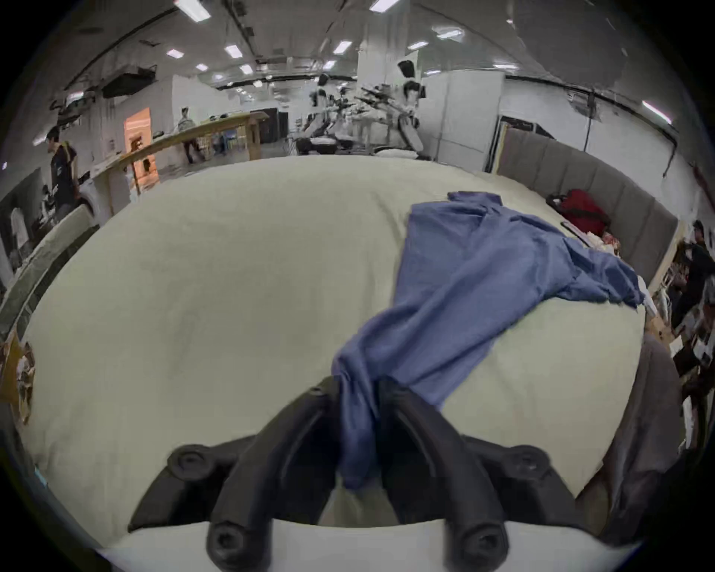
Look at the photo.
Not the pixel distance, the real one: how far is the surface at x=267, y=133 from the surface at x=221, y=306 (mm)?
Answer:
8307 mm
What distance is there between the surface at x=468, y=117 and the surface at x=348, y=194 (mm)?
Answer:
3134 mm
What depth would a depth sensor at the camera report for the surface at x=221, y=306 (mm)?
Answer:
152 mm
